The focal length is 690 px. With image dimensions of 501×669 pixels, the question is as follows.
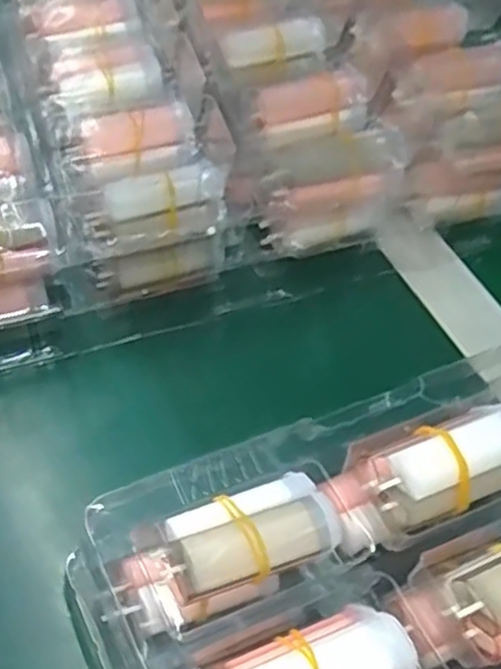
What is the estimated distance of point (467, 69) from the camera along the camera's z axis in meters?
0.455

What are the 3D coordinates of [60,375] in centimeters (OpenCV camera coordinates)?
(-10.3, 2.3, 36.1)

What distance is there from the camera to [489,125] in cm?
43.3

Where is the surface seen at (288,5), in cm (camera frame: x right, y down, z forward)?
(1.6, -19.1, 47.5)

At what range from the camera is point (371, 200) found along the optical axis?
41.3 centimetres

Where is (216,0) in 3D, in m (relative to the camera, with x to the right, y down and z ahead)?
(-0.026, -0.190, 0.456)

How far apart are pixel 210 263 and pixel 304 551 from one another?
0.182 metres

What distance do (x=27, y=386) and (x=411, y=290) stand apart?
232 millimetres

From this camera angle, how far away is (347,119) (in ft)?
1.408

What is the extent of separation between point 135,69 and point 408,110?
15.2 centimetres

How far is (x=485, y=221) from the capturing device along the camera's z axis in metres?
0.471

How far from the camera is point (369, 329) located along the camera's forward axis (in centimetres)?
44.5

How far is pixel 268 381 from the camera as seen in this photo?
0.429m

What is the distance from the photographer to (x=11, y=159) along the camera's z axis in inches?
13.68

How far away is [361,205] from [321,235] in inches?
0.98

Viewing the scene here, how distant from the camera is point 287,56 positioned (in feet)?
1.468
